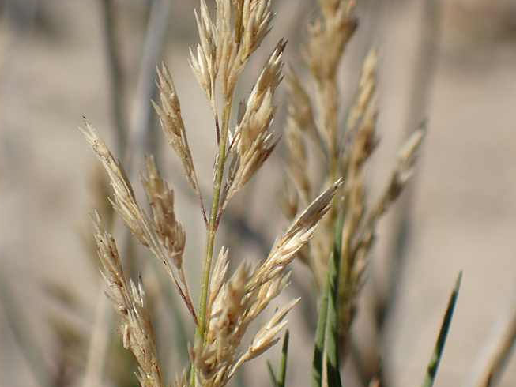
Operator: Which is the more distant of the green stem at pixel (212,224) and the spot at pixel (295,134)?
Robot: spot at pixel (295,134)
Operator: What's the distance from my viewpoint to the straw-colored seed cluster at pixel (229,176) in m?
Robot: 0.086
Operator: How far from the straw-colored seed cluster at pixel (229,176) is the spot at pixel (245,166) in m?
Robot: 0.002
Operator: What's the camera's distance to the spot at pixel (348,278) in m?
Robot: 0.106
Operator: Could you estimate how far the spot at pixel (141,340) is from the camera in m?
Robot: 0.085
Operator: How far off is the spot at pixel (245,166) from whoever took this picture in m?
Robot: 0.084
